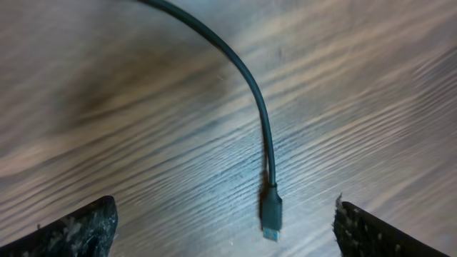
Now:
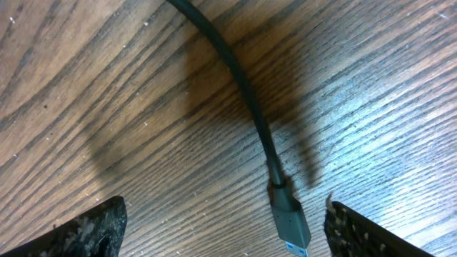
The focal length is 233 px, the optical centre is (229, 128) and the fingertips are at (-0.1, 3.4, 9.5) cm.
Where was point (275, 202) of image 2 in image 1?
[269, 197]
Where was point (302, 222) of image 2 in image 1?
[281, 212]
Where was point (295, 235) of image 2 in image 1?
[274, 222]
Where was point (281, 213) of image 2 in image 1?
[271, 205]
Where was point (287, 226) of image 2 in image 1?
[271, 215]
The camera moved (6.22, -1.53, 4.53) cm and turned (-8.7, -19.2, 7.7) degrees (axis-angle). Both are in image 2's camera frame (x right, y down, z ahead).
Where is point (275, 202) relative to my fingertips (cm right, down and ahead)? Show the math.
Match in image 1: (269, 197)
Lens distortion: small
With the camera's turn undone = (269, 197) rotated by (8.7, 19.2, -7.7) degrees = (363, 154)
Shift in x = 363 - 275 = 88 px
Pixels from centre = 363 - 229 = 134 px
Depth = (focal length * move right - pixels from centre * move ahead) / shift = (233 * 6.22 - 134 * 4.53) / 88 = (1449.26 - 607.02) / 88 = 842.24 / 88 = 9.6 cm
Right of the camera = (x - centre x) * depth / focal length = (275 - 229) * 9.6 / 233 = 1.9 cm
Down from the camera = (y - centre y) * depth / focal length = (202 - 128) * 9.6 / 233 = 3.0 cm
From the fingertips = (right, down, depth) - fingertips = (1.9, 3.0, 9.6) - (-0.1, 3.4, 9.5) = (2.0, -0.4, 0.1) cm
Between the fingers? maybe
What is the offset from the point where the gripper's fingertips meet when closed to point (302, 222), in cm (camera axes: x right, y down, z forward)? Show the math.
Match in image 1: (281, 212)
Lens distortion: small
With the camera's turn undone = (281, 212) rotated by (8.7, 19.2, -7.7) degrees = (379, 169)
Shift in x = 379 - 302 = 77 px
Pixels from centre = 379 - 229 = 150 px
Depth = (focal length * move right - pixels from centre * move ahead) / shift = (233 * 6.22 - 150 * 4.53) / 77 = (1449.26 - 679.5) / 77 = 769.76 / 77 = 10.0 cm
Right of the camera = (x - centre x) * depth / focal length = (302 - 229) * 10.0 / 233 = 3.1 cm
Down from the camera = (y - centre y) * depth / focal length = (222 - 128) * 10.0 / 233 = 4.0 cm
From the fingertips = (right, down, depth) - fingertips = (3.1, 4.0, 10.0) - (-0.1, 3.4, 9.5) = (3.2, 0.6, 0.5) cm
Between the fingers? maybe
